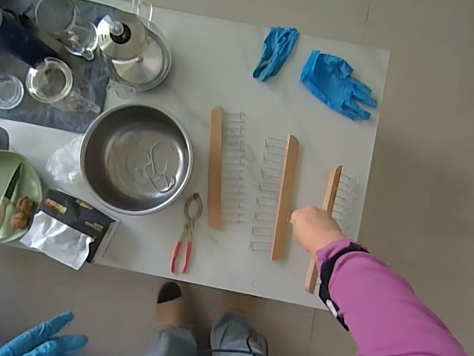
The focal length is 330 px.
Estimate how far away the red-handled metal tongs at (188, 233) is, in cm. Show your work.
Edges: (194, 193), (174, 273)
Physical span ≈ 18.3 cm
Span in the image = √((194 − 174)² + (273 − 193)²) = 82 px
Distance = focal length × physical span / span in the image = 330 × 18.3 / 82 = 73.6 cm
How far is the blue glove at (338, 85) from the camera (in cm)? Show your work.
Edges: (308, 57), (375, 108)
Physical span ≈ 18.6 cm
Span in the image = √((375 − 308)² + (108 − 57)²) = 84 px
Distance = focal length × physical span / span in the image = 330 × 18.6 / 84 = 73.1 cm
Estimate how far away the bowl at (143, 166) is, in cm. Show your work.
Edges: (79, 159), (193, 159)
Physical span ≈ 24.3 cm
Span in the image = 193 − 79 = 114 px
Distance = focal length × physical span / span in the image = 330 × 24.3 / 114 = 70.3 cm
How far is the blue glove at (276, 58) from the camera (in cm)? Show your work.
Edges: (286, 27), (260, 81)
Physical span ≈ 13.6 cm
Span in the image = √((286 − 260)² + (81 − 27)²) = 60 px
Distance = focal length × physical span / span in the image = 330 × 13.6 / 60 = 74.8 cm
